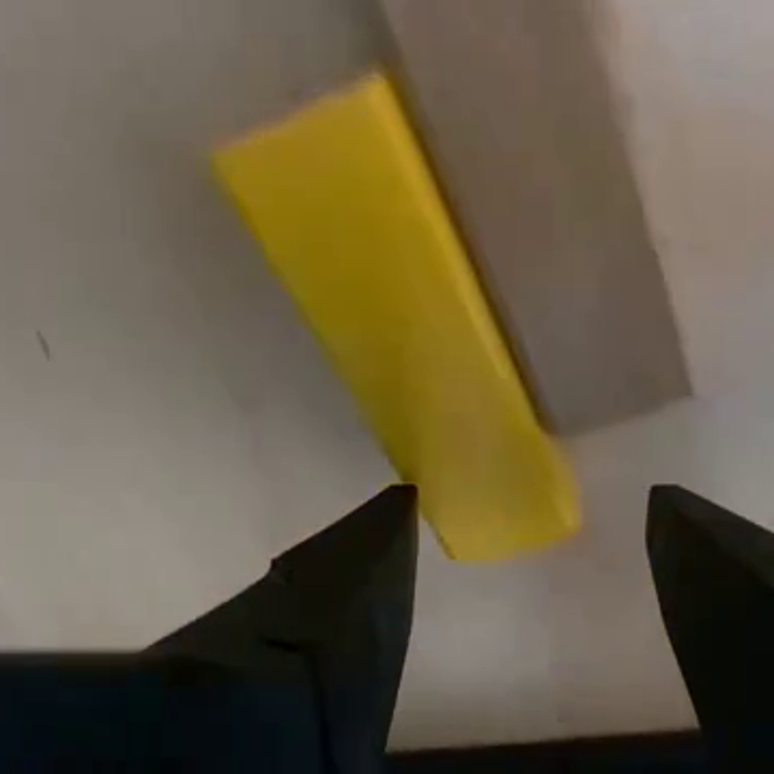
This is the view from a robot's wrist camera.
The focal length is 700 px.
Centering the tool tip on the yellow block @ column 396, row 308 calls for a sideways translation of 2.0cm left.
